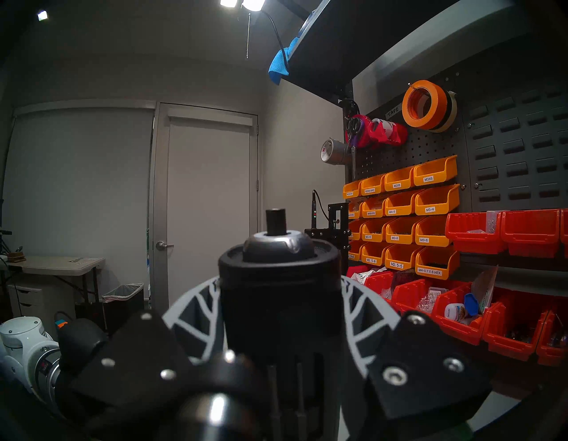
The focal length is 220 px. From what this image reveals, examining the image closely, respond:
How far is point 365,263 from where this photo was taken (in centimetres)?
72.0

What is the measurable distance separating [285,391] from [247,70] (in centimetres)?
293.7

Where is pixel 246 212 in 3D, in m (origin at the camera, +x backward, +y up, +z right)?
(-2.357, 0.065, -0.375)

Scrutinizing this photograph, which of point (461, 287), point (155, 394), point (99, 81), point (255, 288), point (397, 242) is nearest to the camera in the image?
point (155, 394)

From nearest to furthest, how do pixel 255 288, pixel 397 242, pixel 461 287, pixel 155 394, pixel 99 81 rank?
pixel 155 394, pixel 255 288, pixel 461 287, pixel 397 242, pixel 99 81

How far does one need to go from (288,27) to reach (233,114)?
1021 mm

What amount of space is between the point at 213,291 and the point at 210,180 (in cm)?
229.2

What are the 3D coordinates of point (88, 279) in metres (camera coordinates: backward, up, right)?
(-1.686, -0.556, -1.748)

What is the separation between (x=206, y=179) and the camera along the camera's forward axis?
2219mm

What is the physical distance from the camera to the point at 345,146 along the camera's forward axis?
2.526 ft

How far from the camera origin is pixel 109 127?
1.89 meters

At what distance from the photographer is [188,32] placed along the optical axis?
176.8 centimetres

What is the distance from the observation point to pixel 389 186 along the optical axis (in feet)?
2.02

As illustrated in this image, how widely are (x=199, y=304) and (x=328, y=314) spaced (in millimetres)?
55

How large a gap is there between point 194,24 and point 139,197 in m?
1.73

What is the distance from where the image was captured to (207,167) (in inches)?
87.77

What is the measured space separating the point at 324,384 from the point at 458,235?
413 millimetres

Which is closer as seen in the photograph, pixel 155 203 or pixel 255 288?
pixel 255 288

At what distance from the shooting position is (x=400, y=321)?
74 millimetres

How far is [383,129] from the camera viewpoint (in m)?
0.58

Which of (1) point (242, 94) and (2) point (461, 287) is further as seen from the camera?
(1) point (242, 94)

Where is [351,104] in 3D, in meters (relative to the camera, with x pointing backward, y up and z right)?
(-0.898, 0.500, 0.310)

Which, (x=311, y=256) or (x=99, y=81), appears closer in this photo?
(x=311, y=256)
